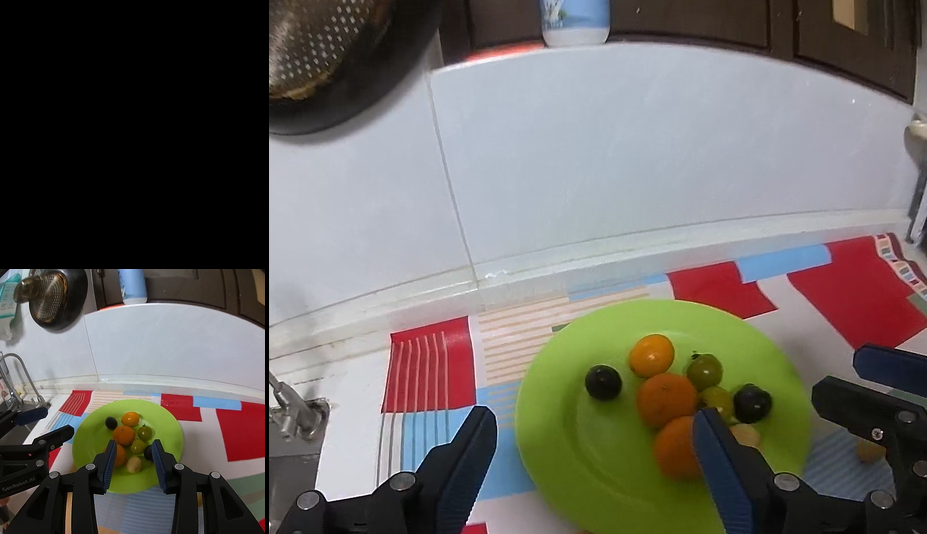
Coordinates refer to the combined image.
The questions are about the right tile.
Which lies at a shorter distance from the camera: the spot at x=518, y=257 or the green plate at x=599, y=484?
green plate at x=599, y=484

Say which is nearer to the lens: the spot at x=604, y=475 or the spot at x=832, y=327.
spot at x=604, y=475

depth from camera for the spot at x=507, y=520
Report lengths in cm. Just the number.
17.7

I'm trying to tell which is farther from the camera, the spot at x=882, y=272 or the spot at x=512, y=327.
spot at x=882, y=272

